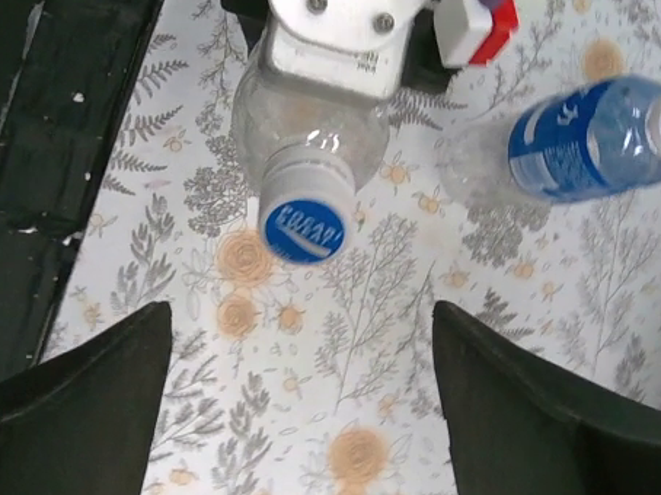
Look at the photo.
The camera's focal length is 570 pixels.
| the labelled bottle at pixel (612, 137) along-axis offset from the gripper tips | 0.130 m |
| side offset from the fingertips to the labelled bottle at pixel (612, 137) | 0.146 m right |
